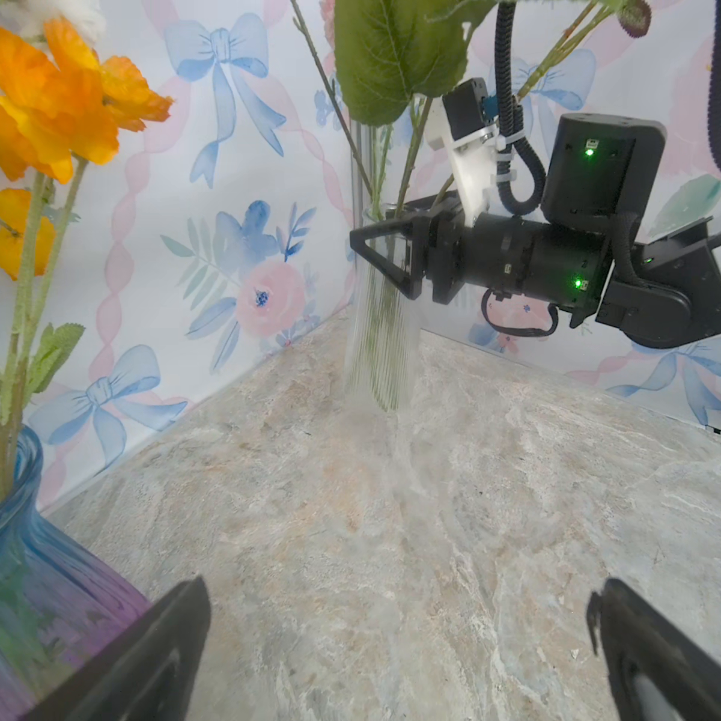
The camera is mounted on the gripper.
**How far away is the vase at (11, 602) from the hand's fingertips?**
Estimated at 27.8 centimetres.

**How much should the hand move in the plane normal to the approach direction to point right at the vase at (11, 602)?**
It's 22.6 centimetres to the left and 13.1 centimetres down.

